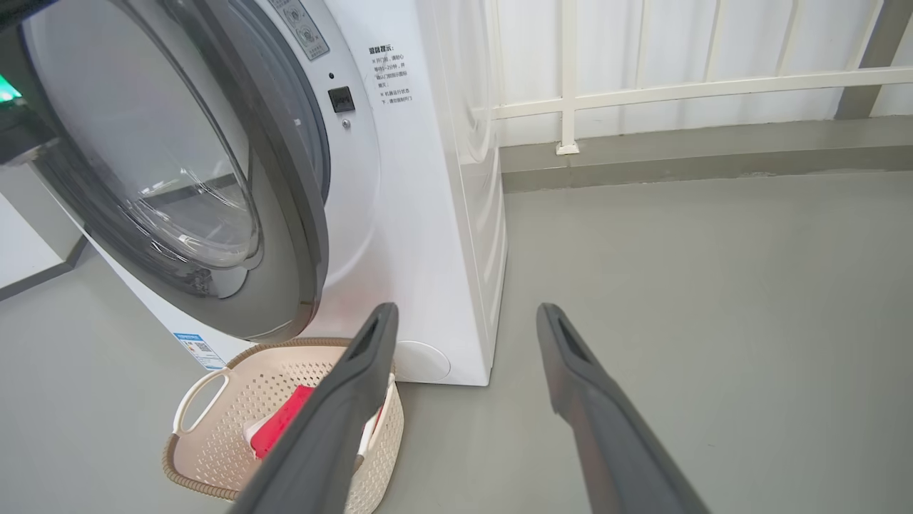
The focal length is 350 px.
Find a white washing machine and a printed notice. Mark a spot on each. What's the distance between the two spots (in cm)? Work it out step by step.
White washing machine: pixel (271, 166), depth: about 26.2 cm
Printed notice: pixel (388, 61), depth: about 31.1 cm
Difference across the image: about 13.7 cm
Depth difference = 31.1 - 26.2 = 4.9 cm
Total distance = sqrt(difference across the image^2 + depth difference^2) = sqrt(13.7^2 + 4.9^2) = 14.5 cm
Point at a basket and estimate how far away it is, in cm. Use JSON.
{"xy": [210, 465], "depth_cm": 51.1}
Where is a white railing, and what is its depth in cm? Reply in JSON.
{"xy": [638, 95], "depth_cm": 112.5}
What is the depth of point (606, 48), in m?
1.110
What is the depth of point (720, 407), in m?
0.525
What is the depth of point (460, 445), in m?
0.551
